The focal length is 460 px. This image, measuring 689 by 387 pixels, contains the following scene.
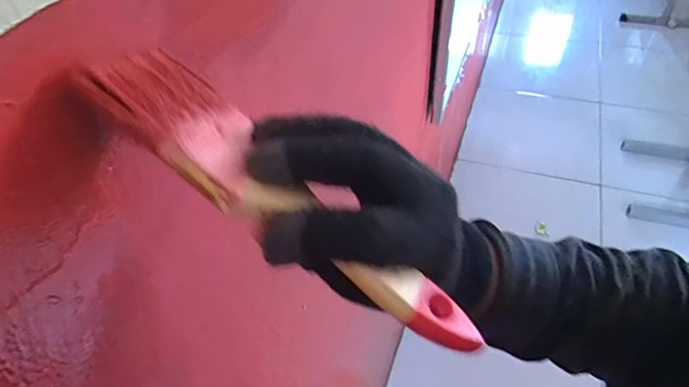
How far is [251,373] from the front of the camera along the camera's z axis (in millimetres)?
1256

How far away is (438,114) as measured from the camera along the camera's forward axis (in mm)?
1019

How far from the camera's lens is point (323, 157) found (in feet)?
0.621

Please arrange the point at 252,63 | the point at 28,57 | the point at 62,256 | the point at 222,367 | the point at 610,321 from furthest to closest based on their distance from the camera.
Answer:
1. the point at 222,367
2. the point at 252,63
3. the point at 610,321
4. the point at 62,256
5. the point at 28,57

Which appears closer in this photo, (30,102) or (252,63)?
(30,102)

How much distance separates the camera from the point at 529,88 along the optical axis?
2503 mm

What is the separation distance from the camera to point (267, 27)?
32.7 cm

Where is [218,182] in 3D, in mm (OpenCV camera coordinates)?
(-48, -4, 177)

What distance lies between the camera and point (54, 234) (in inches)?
7.79

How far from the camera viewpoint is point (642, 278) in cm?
29.1

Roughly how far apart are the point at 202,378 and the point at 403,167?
3.865 feet

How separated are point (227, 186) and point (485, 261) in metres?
0.164

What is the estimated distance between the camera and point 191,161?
0.177 metres

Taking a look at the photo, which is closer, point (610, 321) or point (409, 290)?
point (409, 290)

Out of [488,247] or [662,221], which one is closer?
[488,247]

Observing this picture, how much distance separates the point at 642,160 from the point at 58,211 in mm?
2340

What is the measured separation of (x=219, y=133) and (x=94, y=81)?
0.050 metres

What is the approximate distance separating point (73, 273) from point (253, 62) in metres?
0.176

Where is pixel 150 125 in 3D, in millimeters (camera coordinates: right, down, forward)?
(-74, -26, 178)

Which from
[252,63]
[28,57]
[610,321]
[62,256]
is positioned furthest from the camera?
[252,63]

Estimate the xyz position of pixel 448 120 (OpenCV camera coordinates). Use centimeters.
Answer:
(43.4, -30.4, 194.6)

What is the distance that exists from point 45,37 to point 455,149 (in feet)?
6.403

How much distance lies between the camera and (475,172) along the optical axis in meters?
1.941
